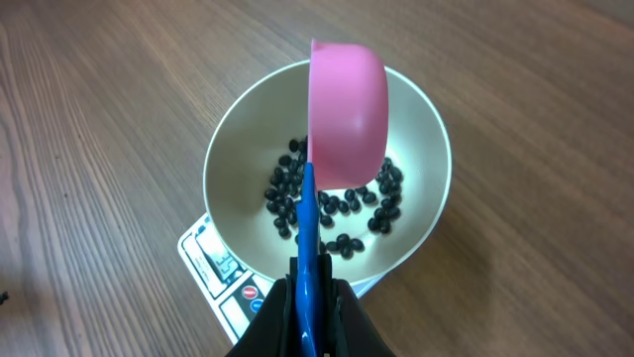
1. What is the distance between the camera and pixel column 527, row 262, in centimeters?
Maybe 25.8 cm.
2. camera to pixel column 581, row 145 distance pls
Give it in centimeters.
I'd say 28.1 cm.
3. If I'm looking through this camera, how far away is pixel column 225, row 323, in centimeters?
Roughly 27.6 cm.
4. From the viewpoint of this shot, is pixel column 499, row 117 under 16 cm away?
No.
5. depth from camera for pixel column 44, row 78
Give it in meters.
Pixel column 44, row 78 sits about 0.473 m away.
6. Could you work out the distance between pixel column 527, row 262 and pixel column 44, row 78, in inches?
25.6 in
